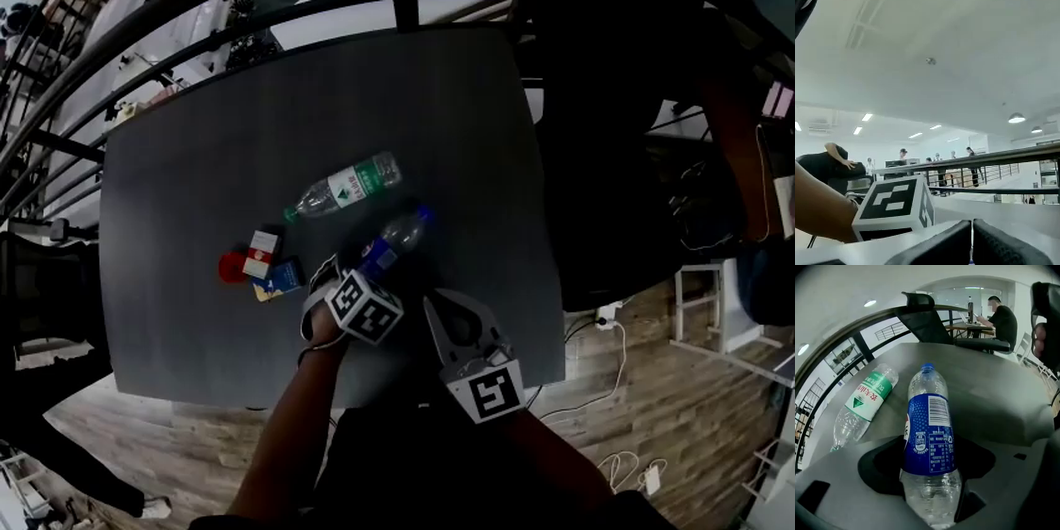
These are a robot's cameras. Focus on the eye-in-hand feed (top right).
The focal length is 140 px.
point <1025, 61> depth: 2.92 m
sensor-to-point <906, 74> distance: 3.58 m
sensor-to-point <996, 49> distance: 2.84 m
point <962, 77> depth (from camera): 3.78 m
